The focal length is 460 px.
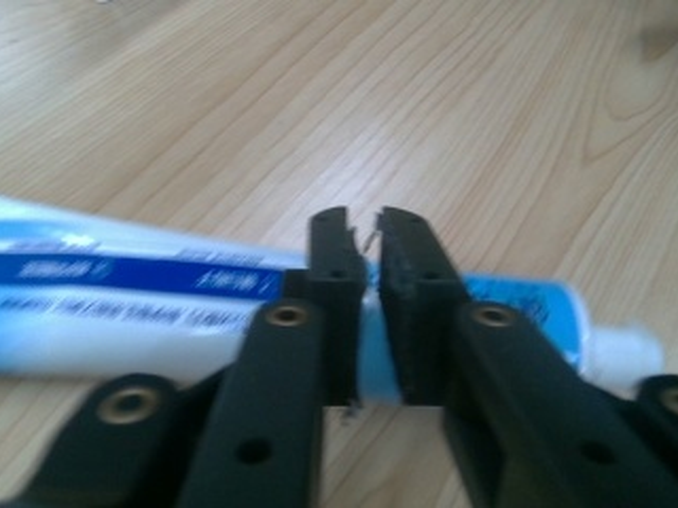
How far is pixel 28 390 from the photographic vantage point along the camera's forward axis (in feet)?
0.439

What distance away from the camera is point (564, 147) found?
7.30 inches

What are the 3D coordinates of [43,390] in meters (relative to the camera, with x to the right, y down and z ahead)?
(-0.087, 0.040, 0.134)

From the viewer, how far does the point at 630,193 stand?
178 millimetres

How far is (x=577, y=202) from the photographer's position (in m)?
0.175

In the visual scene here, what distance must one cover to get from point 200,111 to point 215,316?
0.328 ft

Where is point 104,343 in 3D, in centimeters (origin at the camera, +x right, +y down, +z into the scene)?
(-6.1, 2.3, 11.9)

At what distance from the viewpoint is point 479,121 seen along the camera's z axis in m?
0.188

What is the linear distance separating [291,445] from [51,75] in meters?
0.197

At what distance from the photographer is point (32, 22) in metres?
0.196

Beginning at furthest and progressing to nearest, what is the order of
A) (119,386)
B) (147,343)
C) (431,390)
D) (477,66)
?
1. (477,66)
2. (147,343)
3. (431,390)
4. (119,386)

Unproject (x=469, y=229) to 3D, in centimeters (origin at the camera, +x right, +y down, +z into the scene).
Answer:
(4.7, -0.9, 16.6)

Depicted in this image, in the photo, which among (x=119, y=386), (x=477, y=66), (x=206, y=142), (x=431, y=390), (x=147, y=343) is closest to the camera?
(x=119, y=386)

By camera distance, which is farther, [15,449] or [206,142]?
[206,142]

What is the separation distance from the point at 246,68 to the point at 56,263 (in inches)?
4.35

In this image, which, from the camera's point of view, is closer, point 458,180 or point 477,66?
point 458,180

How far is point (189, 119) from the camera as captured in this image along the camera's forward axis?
179 mm

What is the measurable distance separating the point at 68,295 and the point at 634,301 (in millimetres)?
179

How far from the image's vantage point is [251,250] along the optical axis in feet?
0.424

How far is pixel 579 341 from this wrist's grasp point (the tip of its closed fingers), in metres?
0.054

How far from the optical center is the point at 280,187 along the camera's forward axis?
16.9cm

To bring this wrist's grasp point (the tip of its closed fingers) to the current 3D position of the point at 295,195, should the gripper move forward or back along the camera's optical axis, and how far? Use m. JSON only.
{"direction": "forward", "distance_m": 0.056}

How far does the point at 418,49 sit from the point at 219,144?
0.099 metres

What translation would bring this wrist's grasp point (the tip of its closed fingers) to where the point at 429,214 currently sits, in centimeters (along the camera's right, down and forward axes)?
(2.4, -1.6, 5.6)

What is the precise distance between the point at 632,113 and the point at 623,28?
54 millimetres

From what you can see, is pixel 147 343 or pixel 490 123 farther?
pixel 490 123

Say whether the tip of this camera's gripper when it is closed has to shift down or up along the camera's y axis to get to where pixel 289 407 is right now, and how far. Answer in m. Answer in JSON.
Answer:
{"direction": "down", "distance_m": 0.017}
